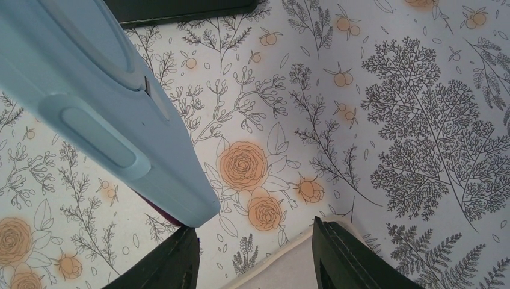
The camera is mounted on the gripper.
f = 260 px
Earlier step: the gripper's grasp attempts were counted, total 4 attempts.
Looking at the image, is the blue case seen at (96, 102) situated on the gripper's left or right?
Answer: From the hand's current position, the blue case seen at (96, 102) is to the left.
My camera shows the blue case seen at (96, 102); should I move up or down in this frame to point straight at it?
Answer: To point right at the blue case seen at (96, 102), the image-frame shift for the gripper is up.
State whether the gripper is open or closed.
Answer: The gripper is open.
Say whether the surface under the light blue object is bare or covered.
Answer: It is covered with a patterned cloth or sheet.
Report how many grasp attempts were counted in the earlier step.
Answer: 4 attempts
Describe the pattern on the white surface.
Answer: Orange flowers and dark leafy sprigs
